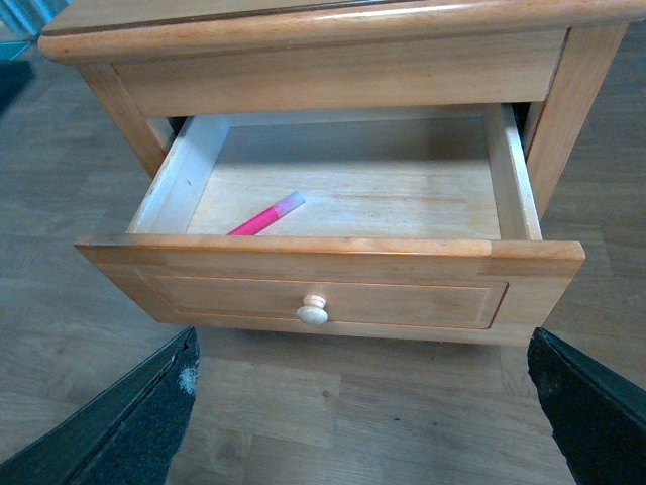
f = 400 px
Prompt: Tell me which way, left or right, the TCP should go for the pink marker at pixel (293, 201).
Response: Left.

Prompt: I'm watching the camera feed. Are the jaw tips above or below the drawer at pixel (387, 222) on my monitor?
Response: Below.

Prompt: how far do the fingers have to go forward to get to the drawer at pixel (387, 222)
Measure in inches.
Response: 11.8 inches.

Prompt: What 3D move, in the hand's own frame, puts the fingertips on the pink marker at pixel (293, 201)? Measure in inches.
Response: Left by 1.7 inches, down by 4.3 inches, forward by 13.3 inches.

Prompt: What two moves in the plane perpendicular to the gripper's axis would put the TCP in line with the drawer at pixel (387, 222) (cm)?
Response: Right by 5.7 centimeters, down by 11.8 centimeters.

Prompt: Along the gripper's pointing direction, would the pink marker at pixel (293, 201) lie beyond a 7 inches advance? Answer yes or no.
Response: Yes.

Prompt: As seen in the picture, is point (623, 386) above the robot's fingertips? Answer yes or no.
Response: No.

